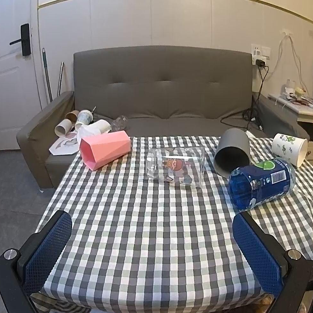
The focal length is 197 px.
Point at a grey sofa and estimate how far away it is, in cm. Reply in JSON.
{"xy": [162, 89], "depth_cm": 113.4}
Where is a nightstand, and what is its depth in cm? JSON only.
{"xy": [309, 120], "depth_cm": 95.7}
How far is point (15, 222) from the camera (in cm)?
85.0
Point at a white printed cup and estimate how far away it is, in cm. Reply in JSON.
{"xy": [289, 146], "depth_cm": 36.7}
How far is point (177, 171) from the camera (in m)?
0.313
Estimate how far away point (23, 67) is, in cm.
113.7
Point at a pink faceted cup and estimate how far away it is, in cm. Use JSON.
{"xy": [105, 149], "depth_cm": 37.4}
